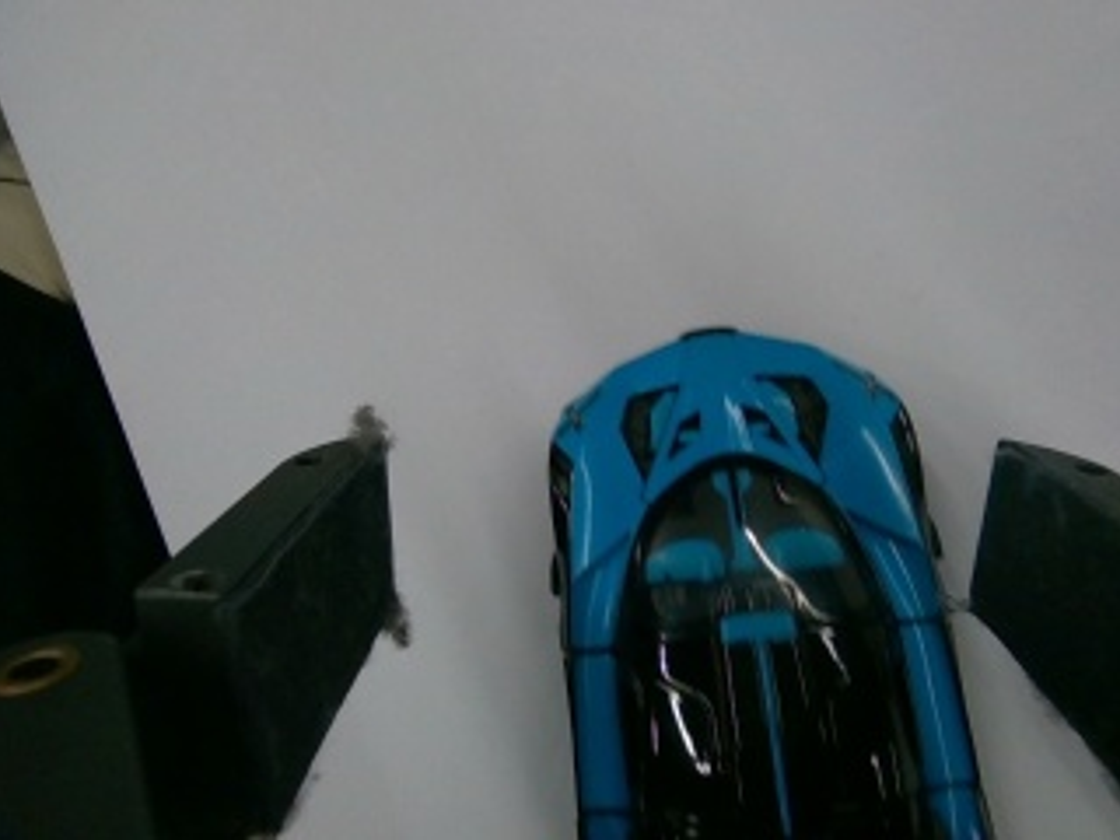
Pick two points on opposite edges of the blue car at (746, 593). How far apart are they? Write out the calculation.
Real size ~ 6.3 cm
Edges: (562, 613), (931, 574)
Size in pixels = sqrt((931 - 562)**2 + (613 - 574)**2) = 371 px
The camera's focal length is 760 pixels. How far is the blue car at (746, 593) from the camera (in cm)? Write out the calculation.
Depth = focal length * real size / size in pixels = 760 * 6.3 / 371 = 12.9 cm
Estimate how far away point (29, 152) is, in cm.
21.6
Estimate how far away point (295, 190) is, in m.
0.199
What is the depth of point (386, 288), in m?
0.184
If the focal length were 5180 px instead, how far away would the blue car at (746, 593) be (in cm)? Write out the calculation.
Depth = focal length * real size / size in pixels = 5180 * 6.3 / 371 = 88.0 cm
